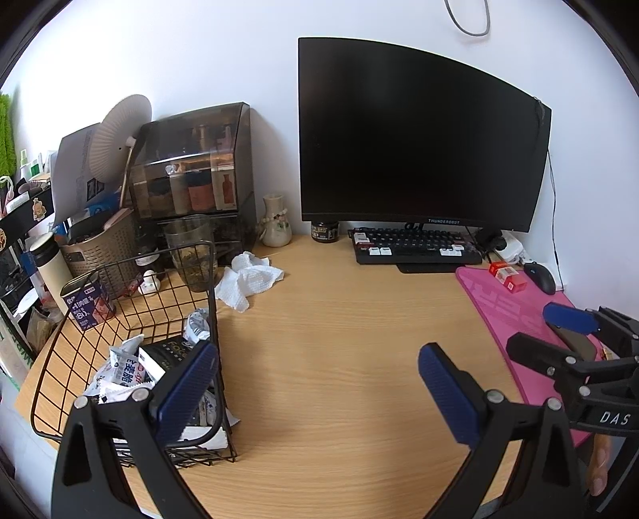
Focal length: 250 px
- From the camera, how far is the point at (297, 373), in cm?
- 28.2 cm.
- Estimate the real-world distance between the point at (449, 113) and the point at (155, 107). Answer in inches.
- 24.9 in.
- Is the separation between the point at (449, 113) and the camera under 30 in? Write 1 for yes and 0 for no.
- 1
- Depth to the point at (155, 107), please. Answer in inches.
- 15.4 in.
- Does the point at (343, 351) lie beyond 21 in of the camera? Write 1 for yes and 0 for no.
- 0
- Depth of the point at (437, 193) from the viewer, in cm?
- 39.4 cm.
